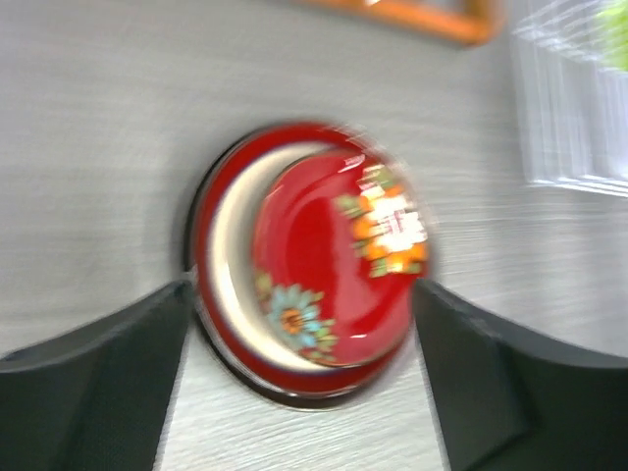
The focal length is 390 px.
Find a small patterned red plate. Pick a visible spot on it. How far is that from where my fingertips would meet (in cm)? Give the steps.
Where the fingertips would meet: pixel (306, 284), depth ≈ 14.9 cm
Small patterned red plate: pixel (340, 239), depth ≈ 29.7 cm
Ahead = object depth - fingertip depth = 29.7 - 14.9 = 14.8 cm
Right of the fingertips ≈ 2.3 cm
Down from the fingertips ≈ -1.6 cm
Distance = √(ahead² + right² + down²) = √(14.8² + 2.3² + (-1.6)²) = 15.1 cm
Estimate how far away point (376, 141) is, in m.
0.370
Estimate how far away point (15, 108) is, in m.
0.242
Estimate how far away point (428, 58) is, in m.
0.418
